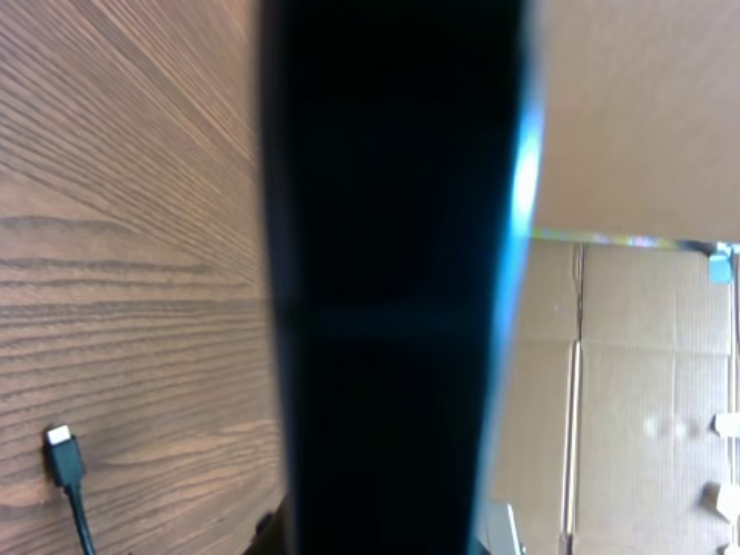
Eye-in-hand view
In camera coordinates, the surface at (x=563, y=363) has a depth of 40.3 inches.
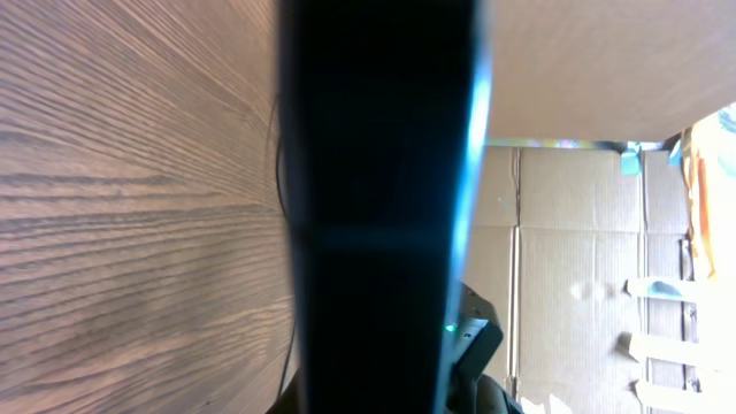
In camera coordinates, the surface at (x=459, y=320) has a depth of 10.3 inches.
